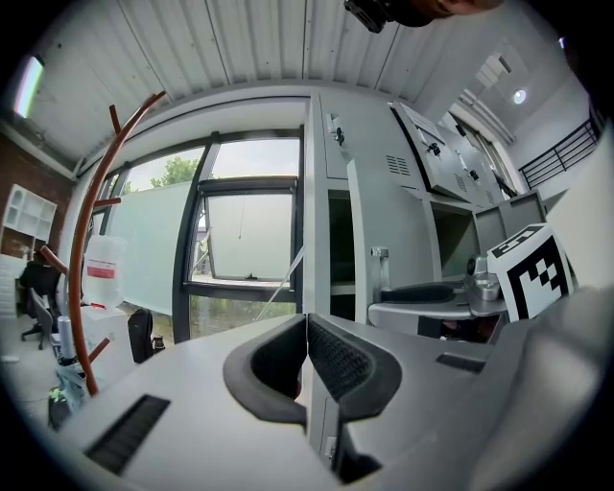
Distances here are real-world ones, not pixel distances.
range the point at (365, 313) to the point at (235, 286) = 97cm
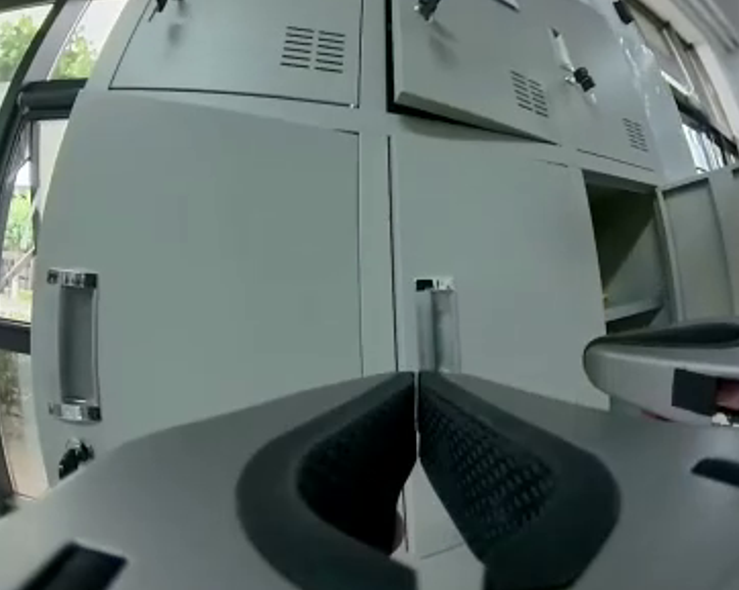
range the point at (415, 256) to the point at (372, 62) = 23cm
